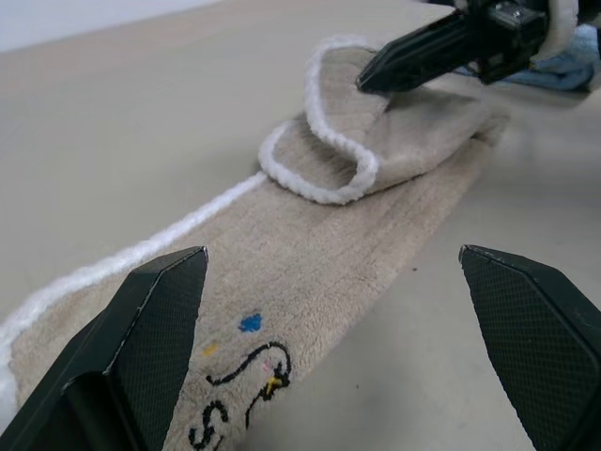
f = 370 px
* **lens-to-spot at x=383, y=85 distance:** 232 mm.
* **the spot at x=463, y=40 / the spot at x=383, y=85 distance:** 50 mm.
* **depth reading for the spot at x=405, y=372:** 138 mm.
